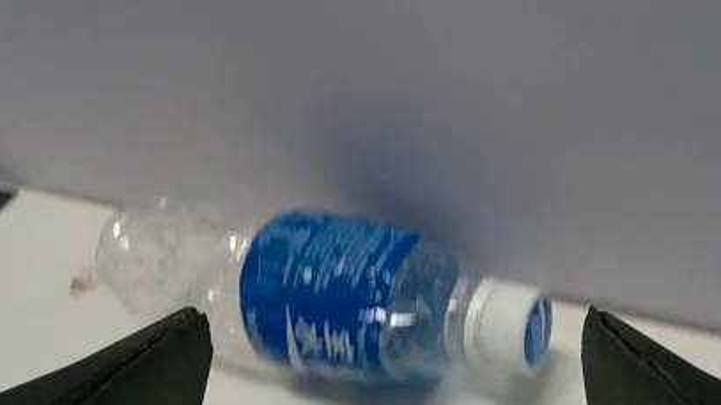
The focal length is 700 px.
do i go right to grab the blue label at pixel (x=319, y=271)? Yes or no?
No
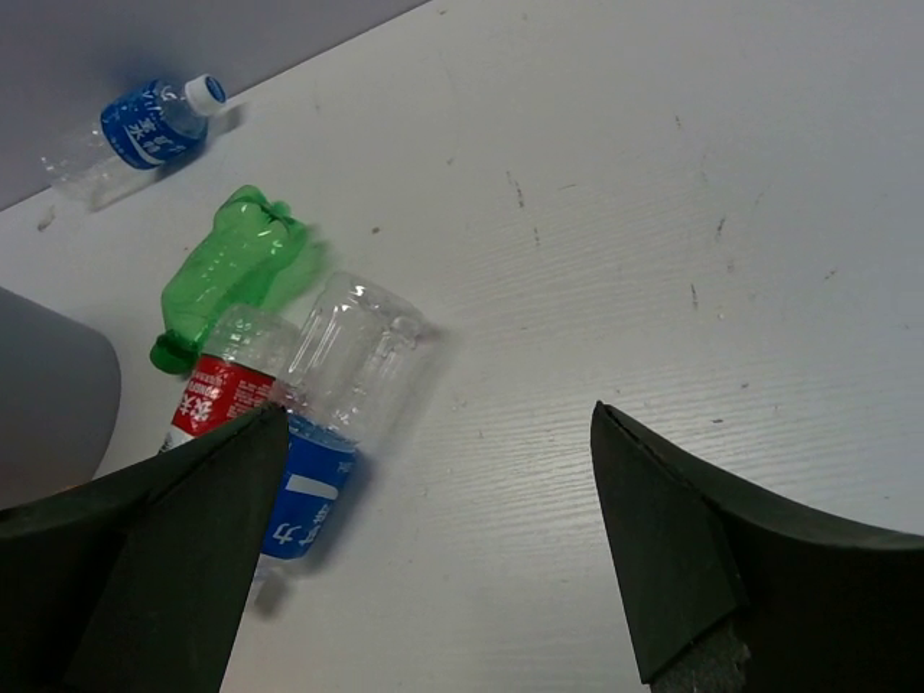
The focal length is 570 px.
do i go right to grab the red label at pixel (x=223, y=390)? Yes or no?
No
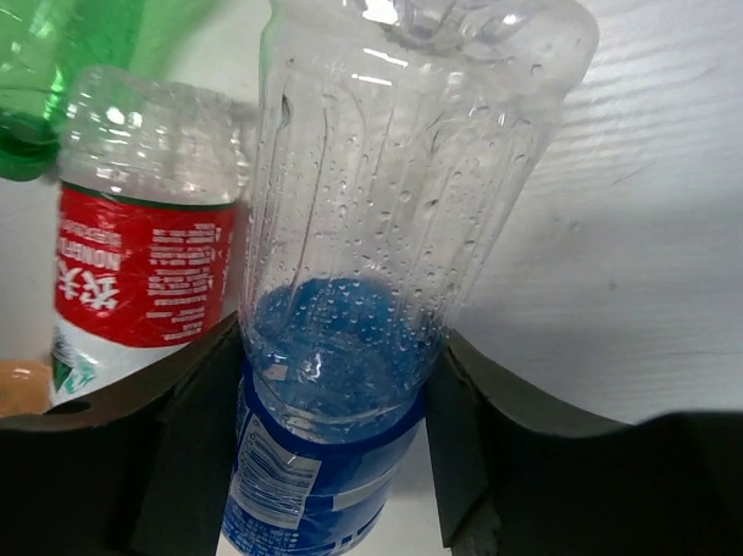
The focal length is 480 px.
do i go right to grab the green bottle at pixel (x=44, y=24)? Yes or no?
No
